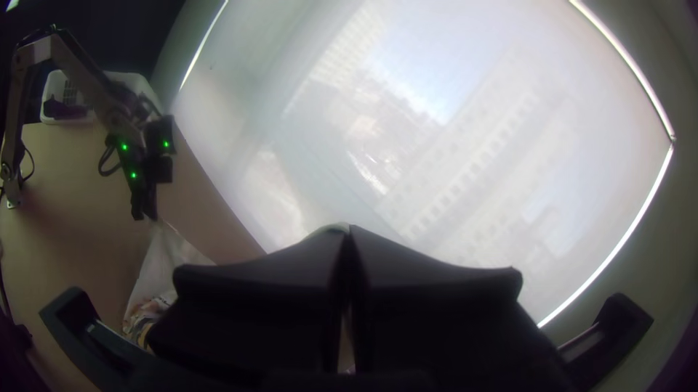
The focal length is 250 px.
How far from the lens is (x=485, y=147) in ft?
1.976

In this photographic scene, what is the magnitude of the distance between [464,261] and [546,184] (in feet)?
1.092

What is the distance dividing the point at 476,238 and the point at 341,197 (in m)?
0.434

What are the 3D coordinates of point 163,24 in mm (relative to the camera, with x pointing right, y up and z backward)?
(-1250, 954, -1113)

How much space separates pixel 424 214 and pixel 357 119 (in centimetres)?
34.3

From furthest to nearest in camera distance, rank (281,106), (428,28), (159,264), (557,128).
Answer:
1. (281,106)
2. (428,28)
3. (557,128)
4. (159,264)

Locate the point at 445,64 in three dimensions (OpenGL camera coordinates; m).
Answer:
(0.267, 0.284, -0.621)

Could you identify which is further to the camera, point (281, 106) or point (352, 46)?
point (281, 106)

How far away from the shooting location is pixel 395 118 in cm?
69.3

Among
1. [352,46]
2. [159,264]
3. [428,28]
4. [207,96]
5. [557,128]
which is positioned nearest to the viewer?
[159,264]

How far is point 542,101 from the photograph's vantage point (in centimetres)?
51.9

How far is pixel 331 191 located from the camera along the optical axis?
0.799m

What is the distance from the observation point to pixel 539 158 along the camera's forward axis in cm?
53.8

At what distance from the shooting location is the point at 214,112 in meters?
0.980

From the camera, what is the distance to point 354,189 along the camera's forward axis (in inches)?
30.21

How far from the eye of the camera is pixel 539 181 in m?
0.543

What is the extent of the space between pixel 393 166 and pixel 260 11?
825 mm

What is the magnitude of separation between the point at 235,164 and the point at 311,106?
0.424 metres

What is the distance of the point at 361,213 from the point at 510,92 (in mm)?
572

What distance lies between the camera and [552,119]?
0.511 metres

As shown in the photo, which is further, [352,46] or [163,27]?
[163,27]

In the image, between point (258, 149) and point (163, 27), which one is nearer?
point (258, 149)

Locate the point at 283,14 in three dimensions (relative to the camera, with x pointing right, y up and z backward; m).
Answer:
(-0.251, 0.579, -0.803)
